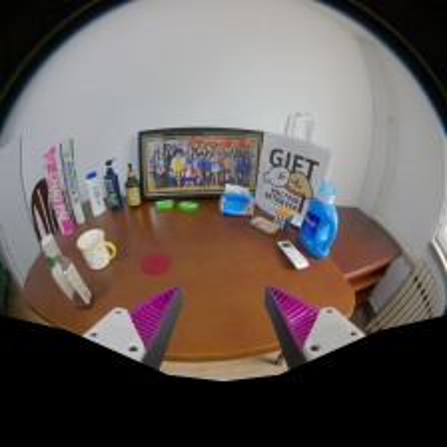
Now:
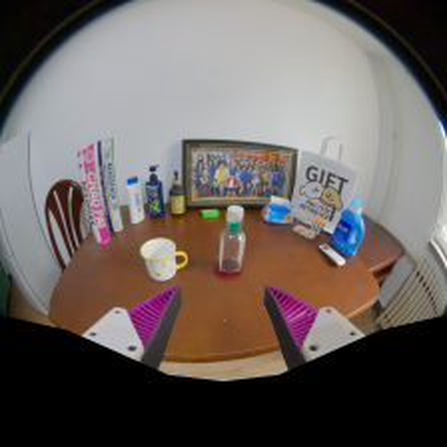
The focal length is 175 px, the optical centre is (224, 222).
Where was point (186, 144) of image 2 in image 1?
[142, 136]
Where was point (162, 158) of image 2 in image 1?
[120, 152]
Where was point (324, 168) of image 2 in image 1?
[290, 150]
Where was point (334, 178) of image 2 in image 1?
[301, 161]
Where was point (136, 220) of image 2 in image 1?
[97, 212]
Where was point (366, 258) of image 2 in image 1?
[350, 258]
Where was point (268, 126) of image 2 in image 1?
[231, 110]
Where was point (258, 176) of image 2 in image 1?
[218, 164]
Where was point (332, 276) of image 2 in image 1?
[287, 281]
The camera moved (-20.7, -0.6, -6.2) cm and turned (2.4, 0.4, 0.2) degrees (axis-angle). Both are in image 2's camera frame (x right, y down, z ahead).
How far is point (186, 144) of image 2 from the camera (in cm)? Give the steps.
Same point in image 1: (142, 136)
Lens distortion: too large to triangulate
Depth by eye: about 73.3 cm
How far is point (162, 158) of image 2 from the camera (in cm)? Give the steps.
Same point in image 1: (120, 152)
Lens distortion: too large to triangulate
Depth by eye: about 79.4 cm
